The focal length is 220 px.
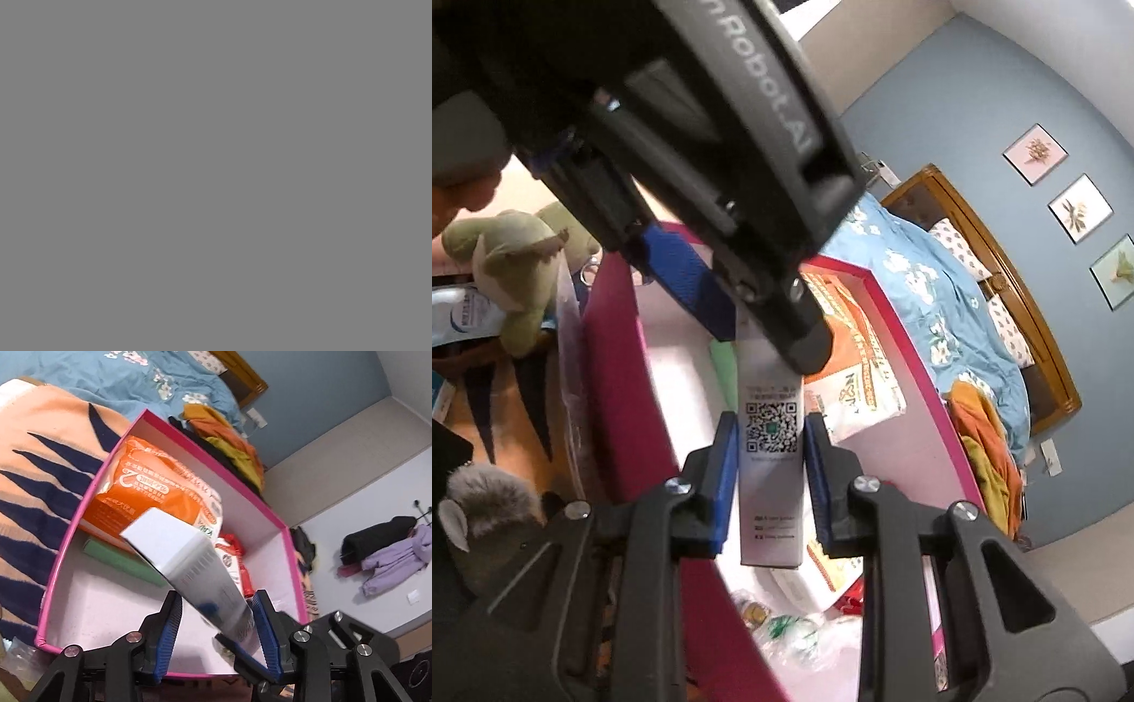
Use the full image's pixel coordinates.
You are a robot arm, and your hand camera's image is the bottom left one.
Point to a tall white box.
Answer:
(182, 553)

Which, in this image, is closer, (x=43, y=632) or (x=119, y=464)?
(x=43, y=632)

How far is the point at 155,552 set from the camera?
7.9cm

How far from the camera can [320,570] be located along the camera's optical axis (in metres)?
1.55

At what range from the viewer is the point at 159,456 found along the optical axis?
0.19 metres

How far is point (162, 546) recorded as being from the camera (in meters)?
0.08

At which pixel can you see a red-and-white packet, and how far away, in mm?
(235, 553), 335 mm

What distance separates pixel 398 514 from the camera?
4.052 feet

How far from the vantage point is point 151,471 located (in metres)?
0.17

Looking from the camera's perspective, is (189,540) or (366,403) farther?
(366,403)

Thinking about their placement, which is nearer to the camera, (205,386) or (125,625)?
(125,625)

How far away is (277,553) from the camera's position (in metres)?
0.35

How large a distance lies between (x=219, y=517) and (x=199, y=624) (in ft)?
0.45

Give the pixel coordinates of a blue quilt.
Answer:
(77, 364)

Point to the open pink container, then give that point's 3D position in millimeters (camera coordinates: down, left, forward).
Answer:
(56, 571), at (20, 75, 79)

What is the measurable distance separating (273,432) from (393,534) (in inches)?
60.66

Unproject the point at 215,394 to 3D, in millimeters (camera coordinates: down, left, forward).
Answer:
(-903, 6, 1282)

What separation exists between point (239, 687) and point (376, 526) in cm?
155.0

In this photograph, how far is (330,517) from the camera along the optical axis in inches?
66.17

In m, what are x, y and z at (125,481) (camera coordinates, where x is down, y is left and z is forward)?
(-0.035, 0.068, 0.152)

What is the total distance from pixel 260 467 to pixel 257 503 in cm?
75.7

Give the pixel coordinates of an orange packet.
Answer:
(147,490)
